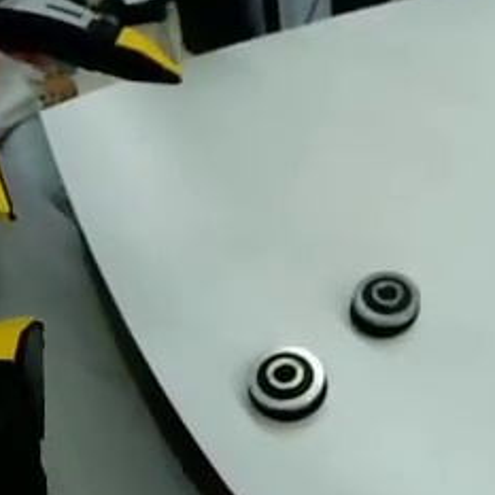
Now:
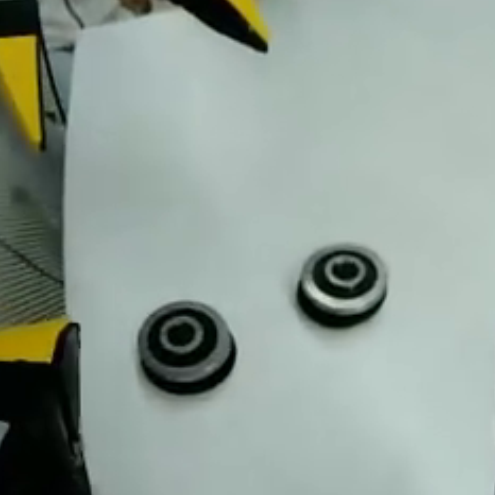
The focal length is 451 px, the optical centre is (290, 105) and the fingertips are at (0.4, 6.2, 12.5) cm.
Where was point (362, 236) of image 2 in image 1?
[382, 263]
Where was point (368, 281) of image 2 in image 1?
[406, 298]
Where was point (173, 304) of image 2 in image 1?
[270, 351]
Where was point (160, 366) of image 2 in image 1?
[271, 401]
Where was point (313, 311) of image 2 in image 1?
[367, 327]
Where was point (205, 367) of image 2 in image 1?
[307, 397]
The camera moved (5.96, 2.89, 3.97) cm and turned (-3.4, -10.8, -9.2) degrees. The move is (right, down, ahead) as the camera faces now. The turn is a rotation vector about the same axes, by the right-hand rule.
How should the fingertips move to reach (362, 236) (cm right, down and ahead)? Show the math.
Match in image 1: (382, 263)
Lens distortion: large, but it mostly cancels out here
Corrected for the turn = (382, 263) rotated by (3.4, 10.8, 9.2) degrees = (446, 261)
Disparity in x = 446 - 362 = 84 px
Pixels from centre = 446 - 290 = 156 px
Depth = (focal length * move right - pixels from centre * move ahead) / disparity = (451 * 5.96 - 156 * 3.97) / 84 = (2687.96 - 619.32) / 84 = 2068.64 / 84 = 24.6 cm
Right of the camera ≈ 4.1 cm
Down from the camera ≈ 7.5 cm
From the fingertips = (right, down, depth) - fingertips = (4.1, 7.5, 24.6) - (0.4, 6.2, 12.5) = (3.7, 1.3, 12.1) cm
Between the fingers? no
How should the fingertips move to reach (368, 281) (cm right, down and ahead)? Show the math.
Match in image 1: (406, 298)
Lens distortion: large, but it mostly cancels out here
Corrected for the turn = (406, 298) rotated by (3.4, 10.8, 9.2) degrees = (465, 301)
Disparity in x = 465 - 368 = 97 px
Pixels from centre = 465 - 290 = 175 px
Depth = (focal length * move right - pixels from centre * move ahead) / disparity = (451 * 5.96 - 175 * 3.97) / 97 = (2687.96 - 694.75) / 97 = 1993.21 / 97 = 20.5 cm
Right of the camera ≈ 3.8 cm
Down from the camera ≈ 8.6 cm
From the fingertips = (right, down, depth) - fingertips = (3.8, 8.6, 20.5) - (0.4, 6.2, 12.5) = (3.4, 2.4, 8.0) cm
Between the fingers? no
